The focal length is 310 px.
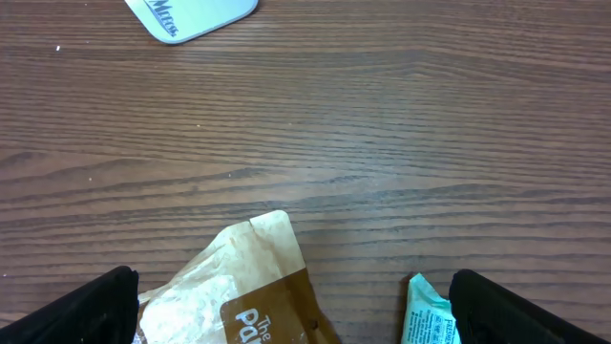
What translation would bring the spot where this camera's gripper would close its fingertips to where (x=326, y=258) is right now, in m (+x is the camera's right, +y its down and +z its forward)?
(0.017, 0.026, 0.122)

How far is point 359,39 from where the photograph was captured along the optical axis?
24.6cm

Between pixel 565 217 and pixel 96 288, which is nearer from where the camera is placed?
pixel 96 288

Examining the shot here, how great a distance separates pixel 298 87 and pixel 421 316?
0.586 feet

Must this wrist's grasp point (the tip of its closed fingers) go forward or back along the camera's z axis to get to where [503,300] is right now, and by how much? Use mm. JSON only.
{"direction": "back", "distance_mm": 22}

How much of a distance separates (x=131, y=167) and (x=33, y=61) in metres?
0.137

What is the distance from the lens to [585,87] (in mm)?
224

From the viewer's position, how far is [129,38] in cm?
26.3

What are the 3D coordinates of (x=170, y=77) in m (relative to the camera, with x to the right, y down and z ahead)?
(-0.108, -0.076, 0.253)

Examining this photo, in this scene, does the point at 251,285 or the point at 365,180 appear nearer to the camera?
the point at 251,285

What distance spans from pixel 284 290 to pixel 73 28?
285mm

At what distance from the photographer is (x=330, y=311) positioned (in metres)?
0.210

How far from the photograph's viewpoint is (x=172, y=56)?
0.256m

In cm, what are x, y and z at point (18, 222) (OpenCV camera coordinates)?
(-22.2, 4.0, 24.0)

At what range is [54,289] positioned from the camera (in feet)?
0.748

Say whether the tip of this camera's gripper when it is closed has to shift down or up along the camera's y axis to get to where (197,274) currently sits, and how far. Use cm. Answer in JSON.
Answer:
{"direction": "down", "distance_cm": 3.1}

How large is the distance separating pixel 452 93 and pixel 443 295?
0.146 metres

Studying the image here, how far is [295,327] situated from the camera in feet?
0.631

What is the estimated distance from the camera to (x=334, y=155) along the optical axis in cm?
23.0

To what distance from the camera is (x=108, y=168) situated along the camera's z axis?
0.242 meters

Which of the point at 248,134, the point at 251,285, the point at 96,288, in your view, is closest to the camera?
the point at 96,288

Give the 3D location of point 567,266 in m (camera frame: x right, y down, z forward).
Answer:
(0.176, 0.063, 0.204)

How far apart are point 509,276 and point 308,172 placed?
15.3 cm

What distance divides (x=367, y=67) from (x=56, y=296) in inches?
11.42

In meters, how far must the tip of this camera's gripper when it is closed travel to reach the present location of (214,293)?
0.119

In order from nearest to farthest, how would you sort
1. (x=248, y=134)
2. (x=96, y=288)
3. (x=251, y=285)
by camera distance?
(x=96, y=288), (x=251, y=285), (x=248, y=134)

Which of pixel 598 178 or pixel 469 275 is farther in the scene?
pixel 598 178
